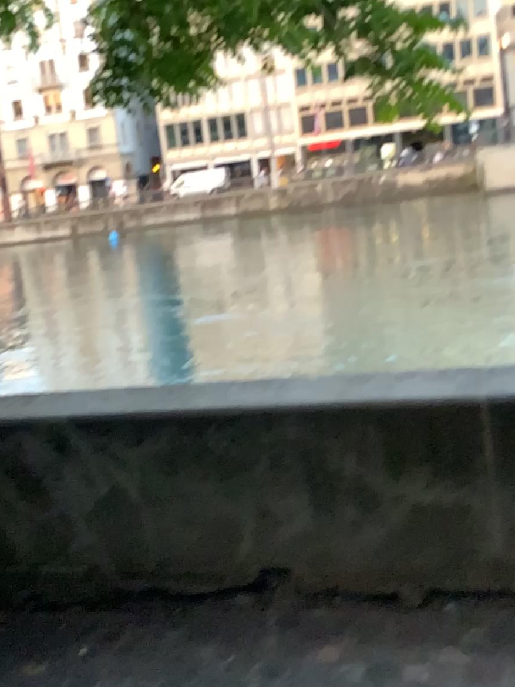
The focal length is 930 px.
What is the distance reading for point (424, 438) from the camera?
3.22m

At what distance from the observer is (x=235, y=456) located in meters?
3.44

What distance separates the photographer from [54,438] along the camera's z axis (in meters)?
3.62

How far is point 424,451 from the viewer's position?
3235mm

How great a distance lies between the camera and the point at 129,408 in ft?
11.8

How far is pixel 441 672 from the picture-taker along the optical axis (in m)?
2.88

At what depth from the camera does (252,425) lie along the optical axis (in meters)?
3.39

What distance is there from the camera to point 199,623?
3399 millimetres

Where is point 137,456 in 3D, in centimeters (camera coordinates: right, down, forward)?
(-45, 43, 355)

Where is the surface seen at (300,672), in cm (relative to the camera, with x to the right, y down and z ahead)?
(13, 102, 299)

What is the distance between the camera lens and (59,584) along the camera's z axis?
12.1ft
